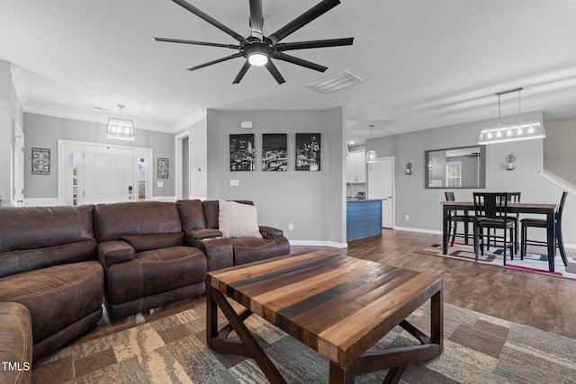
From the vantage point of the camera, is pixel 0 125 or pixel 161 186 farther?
pixel 161 186

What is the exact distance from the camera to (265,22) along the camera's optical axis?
7.88 ft

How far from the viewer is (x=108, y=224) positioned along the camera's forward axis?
95.0 inches

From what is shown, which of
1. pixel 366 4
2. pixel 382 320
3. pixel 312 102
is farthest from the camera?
pixel 312 102

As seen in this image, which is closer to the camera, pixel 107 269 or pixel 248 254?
pixel 107 269

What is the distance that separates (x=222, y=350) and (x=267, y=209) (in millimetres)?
3412

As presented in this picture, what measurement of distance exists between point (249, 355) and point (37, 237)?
1.90m

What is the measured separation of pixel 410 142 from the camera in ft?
21.7

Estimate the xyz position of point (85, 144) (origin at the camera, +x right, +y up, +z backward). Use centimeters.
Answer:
(-416, 98, -519)

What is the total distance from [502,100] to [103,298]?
20.2 ft

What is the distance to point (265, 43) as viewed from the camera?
1933 millimetres

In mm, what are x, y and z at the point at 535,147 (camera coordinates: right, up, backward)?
(4835, 878, -4930)

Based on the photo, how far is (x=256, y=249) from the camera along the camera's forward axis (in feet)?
8.93

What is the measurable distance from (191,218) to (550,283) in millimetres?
4097

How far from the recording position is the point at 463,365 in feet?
4.83

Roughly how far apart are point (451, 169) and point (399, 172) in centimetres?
123

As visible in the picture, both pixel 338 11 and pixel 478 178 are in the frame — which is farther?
pixel 478 178

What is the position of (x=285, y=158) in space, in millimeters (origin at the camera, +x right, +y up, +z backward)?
(-44, 645, -4898)

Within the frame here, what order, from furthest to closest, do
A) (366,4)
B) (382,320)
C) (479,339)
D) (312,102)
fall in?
(312,102) → (366,4) → (479,339) → (382,320)

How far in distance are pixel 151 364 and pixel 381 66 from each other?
370cm

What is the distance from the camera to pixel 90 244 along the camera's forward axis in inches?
87.6

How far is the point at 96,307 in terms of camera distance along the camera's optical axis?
1.82m

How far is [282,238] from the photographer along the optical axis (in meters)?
3.04
